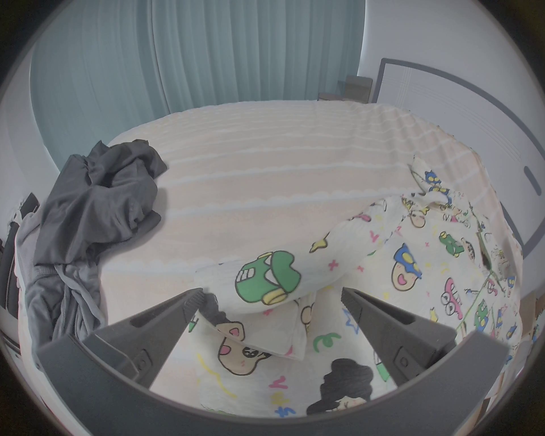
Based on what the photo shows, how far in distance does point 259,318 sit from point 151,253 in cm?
13.9

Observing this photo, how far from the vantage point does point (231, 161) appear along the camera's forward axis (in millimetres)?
254

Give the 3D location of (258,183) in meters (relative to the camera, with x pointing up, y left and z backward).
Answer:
(0.051, 0.019, -0.210)

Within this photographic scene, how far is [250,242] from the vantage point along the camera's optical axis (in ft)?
0.476

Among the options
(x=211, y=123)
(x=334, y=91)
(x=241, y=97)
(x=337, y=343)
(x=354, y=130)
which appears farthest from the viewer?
(x=334, y=91)

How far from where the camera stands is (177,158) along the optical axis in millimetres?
280

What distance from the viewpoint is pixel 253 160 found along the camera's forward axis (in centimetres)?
25.5

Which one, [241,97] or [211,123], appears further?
[241,97]

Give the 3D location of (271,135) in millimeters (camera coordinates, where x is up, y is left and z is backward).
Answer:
(204, 0, -335)

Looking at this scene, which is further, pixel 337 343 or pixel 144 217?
pixel 144 217

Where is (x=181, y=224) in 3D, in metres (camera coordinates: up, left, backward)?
(-0.008, 0.110, -0.163)

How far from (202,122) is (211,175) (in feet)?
1.381

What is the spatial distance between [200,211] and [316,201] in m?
0.148

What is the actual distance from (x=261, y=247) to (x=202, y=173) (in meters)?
0.179

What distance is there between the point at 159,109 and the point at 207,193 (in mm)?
1322

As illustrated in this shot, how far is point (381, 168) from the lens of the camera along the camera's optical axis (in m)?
0.245

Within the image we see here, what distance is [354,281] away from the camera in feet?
0.357

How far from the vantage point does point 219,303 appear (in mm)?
97

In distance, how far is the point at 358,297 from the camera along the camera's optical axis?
0.071 metres

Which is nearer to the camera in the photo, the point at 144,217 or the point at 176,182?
the point at 144,217

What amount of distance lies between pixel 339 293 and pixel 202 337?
0.111 m

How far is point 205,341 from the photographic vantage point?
8.3 cm

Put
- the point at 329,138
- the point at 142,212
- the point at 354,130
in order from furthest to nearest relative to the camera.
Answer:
the point at 354,130
the point at 329,138
the point at 142,212
